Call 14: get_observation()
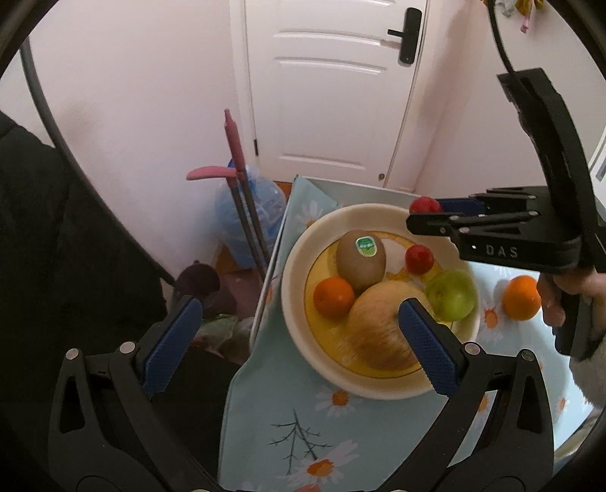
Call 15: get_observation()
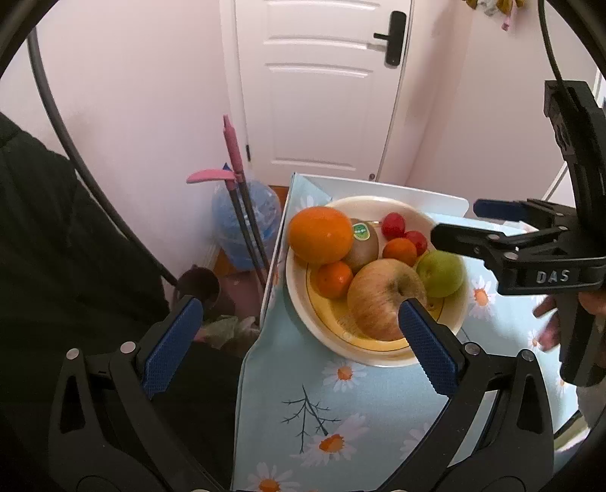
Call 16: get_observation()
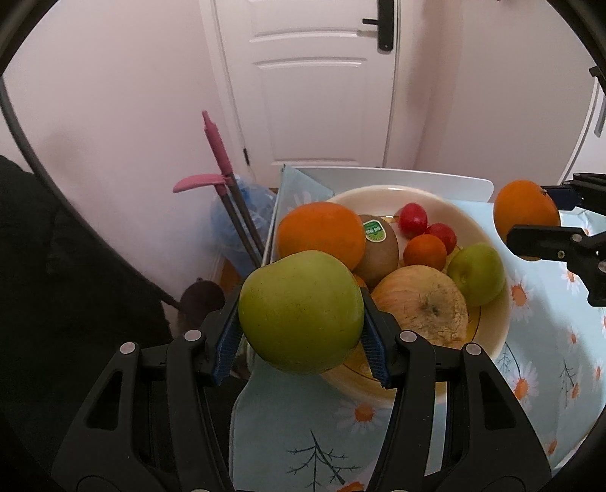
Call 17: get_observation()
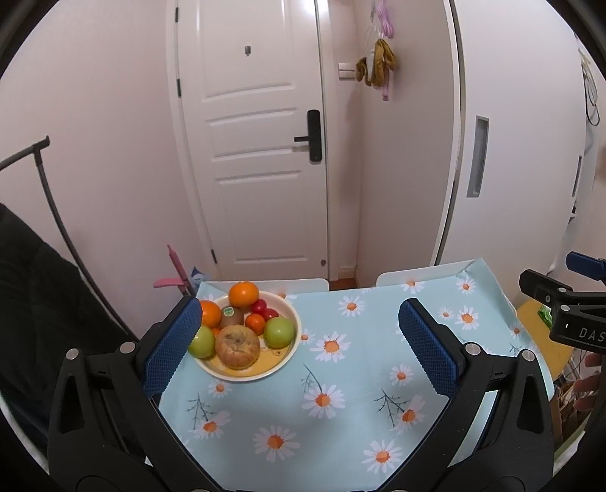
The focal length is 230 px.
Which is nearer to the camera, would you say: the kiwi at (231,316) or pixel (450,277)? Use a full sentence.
Comparing the kiwi at (231,316) and pixel (450,277), the smaller distance from the camera belongs to the kiwi at (231,316).
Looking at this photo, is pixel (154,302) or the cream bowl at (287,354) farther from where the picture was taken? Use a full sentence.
Of pixel (154,302) and the cream bowl at (287,354), the one with the larger depth is pixel (154,302).
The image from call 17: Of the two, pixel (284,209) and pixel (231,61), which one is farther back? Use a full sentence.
Out of pixel (284,209) and pixel (231,61), the one further from the camera is pixel (284,209).
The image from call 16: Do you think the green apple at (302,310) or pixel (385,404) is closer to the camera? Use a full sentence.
The nearer to the camera, of the green apple at (302,310) and pixel (385,404), is the green apple at (302,310).
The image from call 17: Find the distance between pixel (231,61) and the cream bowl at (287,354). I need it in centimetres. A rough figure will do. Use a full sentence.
The actual distance between pixel (231,61) and the cream bowl at (287,354) is close to 125cm.
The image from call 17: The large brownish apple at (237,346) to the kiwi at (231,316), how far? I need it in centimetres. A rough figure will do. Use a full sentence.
The distance separating the large brownish apple at (237,346) and the kiwi at (231,316) is roughly 9cm.
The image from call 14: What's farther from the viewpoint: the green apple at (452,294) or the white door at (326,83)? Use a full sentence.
Seen from the camera, of the green apple at (452,294) and the white door at (326,83) the further one is the white door.
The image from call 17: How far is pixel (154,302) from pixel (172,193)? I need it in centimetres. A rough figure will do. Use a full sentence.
Going straight from pixel (154,302) to pixel (172,193) covers 57cm.
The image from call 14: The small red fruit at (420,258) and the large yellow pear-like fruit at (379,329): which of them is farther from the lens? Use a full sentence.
Of the pair the small red fruit at (420,258) and the large yellow pear-like fruit at (379,329), the one farther out is the small red fruit.
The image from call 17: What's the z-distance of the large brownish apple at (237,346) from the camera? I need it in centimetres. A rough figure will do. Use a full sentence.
The large brownish apple at (237,346) lies at roughly 30cm from the camera.
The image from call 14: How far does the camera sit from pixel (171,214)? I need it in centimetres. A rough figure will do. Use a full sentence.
The distance from the camera to pixel (171,214) is 69cm.
